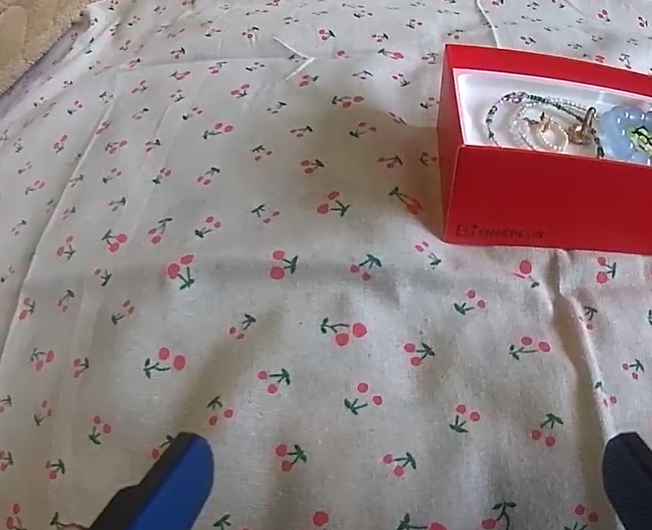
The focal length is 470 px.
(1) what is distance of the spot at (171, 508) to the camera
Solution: about 8.6 centimetres
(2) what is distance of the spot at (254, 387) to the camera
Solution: about 17.9 centimetres
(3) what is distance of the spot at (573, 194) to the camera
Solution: about 17.7 centimetres
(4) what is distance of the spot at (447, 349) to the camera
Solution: about 18.4 centimetres
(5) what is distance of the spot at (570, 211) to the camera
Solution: about 18.5 centimetres
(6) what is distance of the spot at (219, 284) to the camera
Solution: about 20.3 centimetres
